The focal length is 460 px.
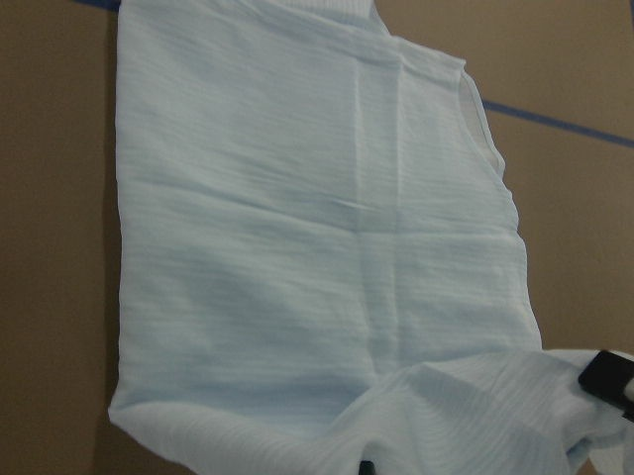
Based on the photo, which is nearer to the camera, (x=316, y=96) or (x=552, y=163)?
(x=316, y=96)

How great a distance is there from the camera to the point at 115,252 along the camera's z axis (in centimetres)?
31.3

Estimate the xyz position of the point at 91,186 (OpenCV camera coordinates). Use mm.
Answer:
(-154, -37, 313)

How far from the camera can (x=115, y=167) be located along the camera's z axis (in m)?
0.316

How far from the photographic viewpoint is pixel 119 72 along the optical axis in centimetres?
32.1

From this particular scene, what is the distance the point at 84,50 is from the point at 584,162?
497 mm

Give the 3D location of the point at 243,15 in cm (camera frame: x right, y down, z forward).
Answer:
(-6.1, -18.3, 37.5)

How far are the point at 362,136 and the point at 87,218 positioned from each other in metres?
0.229

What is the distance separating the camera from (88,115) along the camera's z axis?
12.53 inches

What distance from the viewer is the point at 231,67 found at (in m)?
0.362

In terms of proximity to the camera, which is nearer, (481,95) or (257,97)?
(257,97)

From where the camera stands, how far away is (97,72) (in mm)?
325

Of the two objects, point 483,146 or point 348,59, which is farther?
point 483,146

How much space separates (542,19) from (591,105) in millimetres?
116

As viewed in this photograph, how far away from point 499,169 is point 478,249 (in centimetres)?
9.2

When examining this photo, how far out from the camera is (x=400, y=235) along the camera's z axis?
395 mm

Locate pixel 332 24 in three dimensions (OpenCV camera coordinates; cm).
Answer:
(1.3, -19.6, 41.7)

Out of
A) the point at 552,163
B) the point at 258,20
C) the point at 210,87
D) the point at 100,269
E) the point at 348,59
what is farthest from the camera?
the point at 552,163

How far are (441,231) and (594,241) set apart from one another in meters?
0.198

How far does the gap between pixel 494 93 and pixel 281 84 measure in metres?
0.237

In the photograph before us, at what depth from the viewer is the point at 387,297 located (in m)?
0.372

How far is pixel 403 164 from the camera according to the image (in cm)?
41.4

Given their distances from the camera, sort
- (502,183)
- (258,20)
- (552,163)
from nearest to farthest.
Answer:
(258,20) < (502,183) < (552,163)
